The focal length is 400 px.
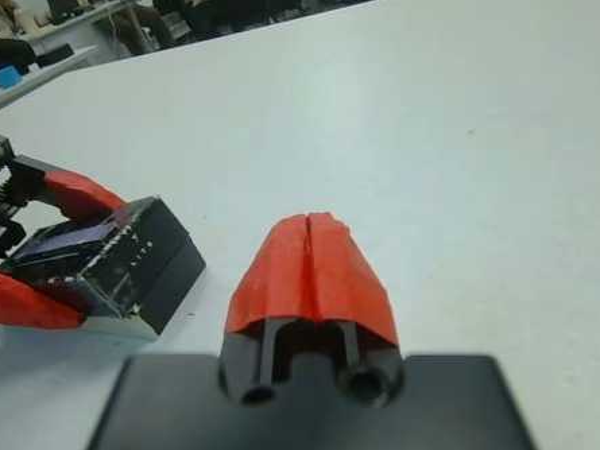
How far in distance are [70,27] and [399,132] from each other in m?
2.483

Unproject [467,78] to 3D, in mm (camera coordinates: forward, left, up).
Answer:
(302, -122, 106)

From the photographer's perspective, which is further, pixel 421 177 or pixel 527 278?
pixel 421 177

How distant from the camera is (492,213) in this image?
0.581 ft

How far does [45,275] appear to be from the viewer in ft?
0.577

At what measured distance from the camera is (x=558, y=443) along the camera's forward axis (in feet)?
0.322

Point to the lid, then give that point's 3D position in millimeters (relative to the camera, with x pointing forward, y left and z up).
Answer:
(138, 266), at (175, 70, -18)

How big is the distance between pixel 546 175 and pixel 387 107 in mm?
141

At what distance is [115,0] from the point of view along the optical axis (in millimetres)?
2451

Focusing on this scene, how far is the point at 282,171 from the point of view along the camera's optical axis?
0.267 metres

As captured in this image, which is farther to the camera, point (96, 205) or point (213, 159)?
point (213, 159)

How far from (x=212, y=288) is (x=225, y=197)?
8.5cm

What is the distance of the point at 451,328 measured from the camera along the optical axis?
13.6 cm

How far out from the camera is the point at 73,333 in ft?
0.630

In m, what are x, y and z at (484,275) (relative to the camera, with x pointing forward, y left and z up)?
(0.150, -0.070, -0.019)

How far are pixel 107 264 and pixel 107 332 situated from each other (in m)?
0.042

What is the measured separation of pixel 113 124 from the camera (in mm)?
485

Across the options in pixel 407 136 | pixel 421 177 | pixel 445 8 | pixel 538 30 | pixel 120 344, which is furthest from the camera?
pixel 445 8
